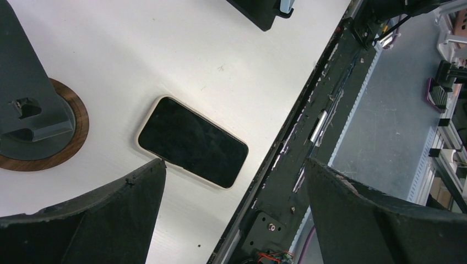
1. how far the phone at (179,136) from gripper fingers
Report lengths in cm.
about 16.4 centimetres
